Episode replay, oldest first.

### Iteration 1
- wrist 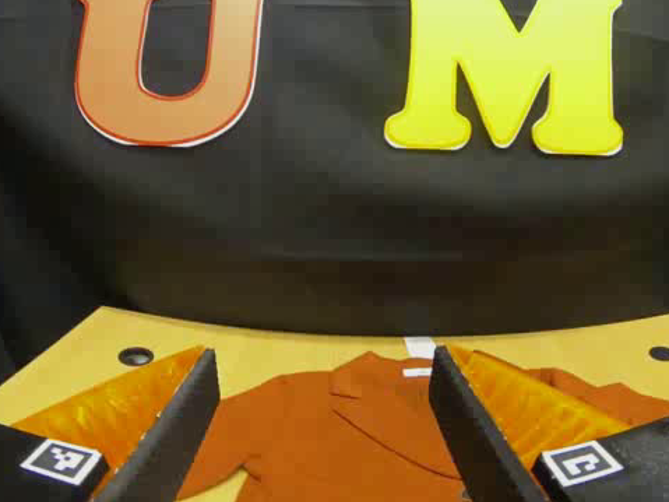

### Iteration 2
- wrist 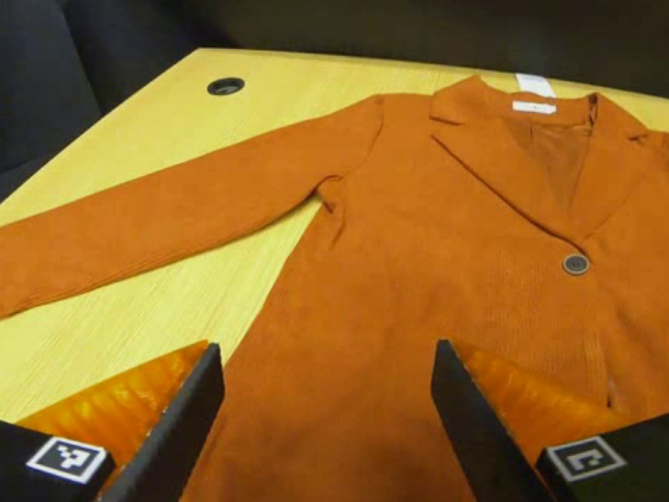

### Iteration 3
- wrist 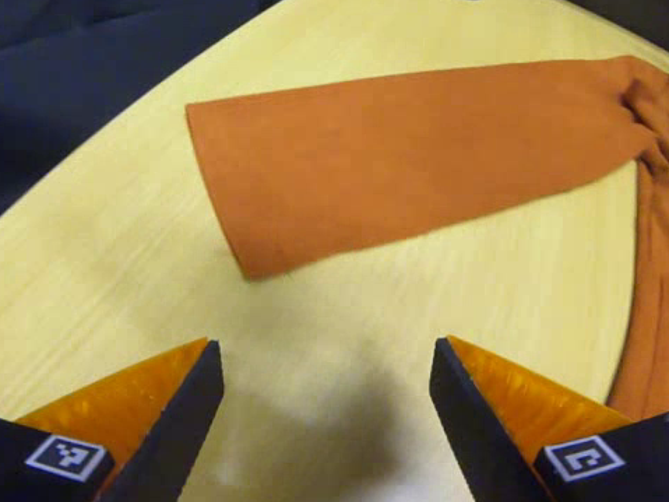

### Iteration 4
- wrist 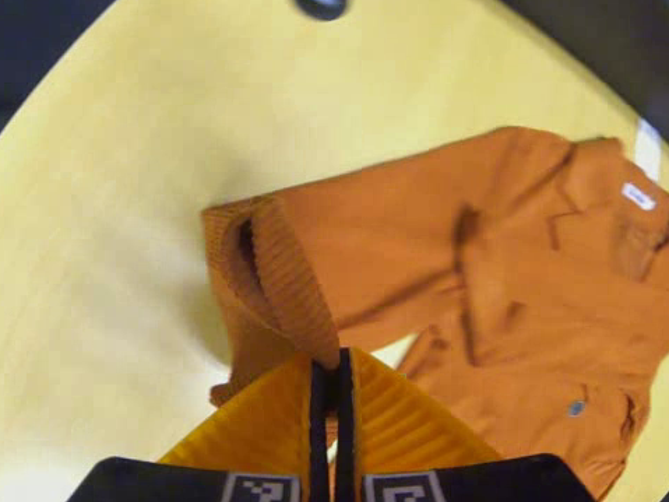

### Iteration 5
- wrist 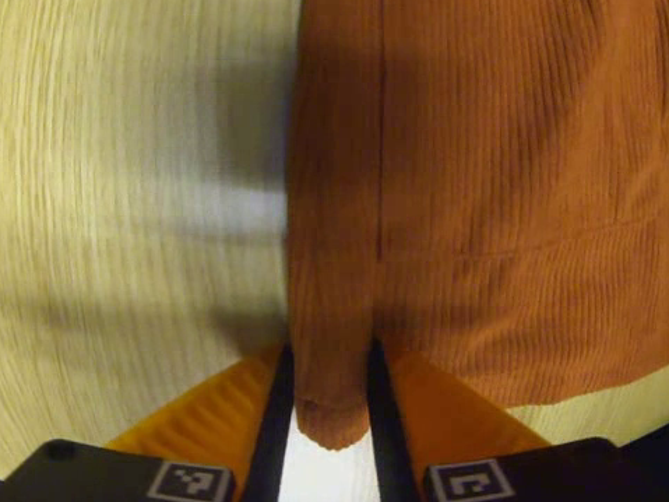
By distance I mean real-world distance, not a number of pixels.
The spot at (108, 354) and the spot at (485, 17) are 20.0 cm apart.
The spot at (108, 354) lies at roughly 15.6 cm from the camera.
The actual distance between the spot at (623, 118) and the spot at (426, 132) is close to 9.4 cm.
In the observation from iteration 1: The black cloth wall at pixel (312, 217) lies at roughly 57.8 cm from the camera.
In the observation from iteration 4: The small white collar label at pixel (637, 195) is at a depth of 42.5 cm.
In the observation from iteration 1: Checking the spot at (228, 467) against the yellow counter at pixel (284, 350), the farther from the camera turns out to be the yellow counter at pixel (284, 350).
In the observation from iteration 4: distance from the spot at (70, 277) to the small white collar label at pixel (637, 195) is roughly 56.1 cm
